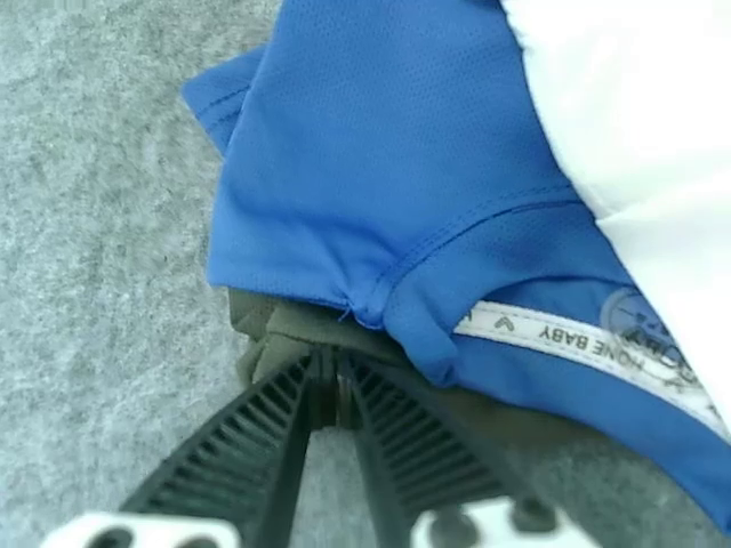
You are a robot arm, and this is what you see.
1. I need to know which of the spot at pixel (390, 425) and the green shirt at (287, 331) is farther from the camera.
The green shirt at (287, 331).
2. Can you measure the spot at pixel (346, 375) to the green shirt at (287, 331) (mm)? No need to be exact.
25 mm.
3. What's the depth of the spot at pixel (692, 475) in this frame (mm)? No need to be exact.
120 mm.
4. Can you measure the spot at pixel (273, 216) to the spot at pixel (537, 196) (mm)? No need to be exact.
65 mm.
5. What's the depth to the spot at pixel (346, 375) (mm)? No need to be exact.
118 mm.
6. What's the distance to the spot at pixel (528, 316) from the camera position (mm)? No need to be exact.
128 mm.
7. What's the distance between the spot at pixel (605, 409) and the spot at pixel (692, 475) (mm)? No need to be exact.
25 mm.
